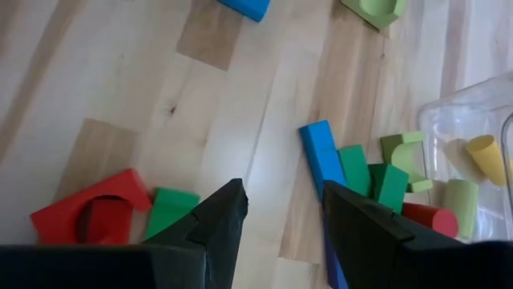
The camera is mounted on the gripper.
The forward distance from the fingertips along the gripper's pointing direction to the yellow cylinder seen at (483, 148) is 7.4 inches.
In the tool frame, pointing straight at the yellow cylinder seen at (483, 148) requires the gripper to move down.
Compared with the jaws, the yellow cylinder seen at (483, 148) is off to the right.
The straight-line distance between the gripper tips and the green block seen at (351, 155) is 6.3 inches.
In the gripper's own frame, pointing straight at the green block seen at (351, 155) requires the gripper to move down.
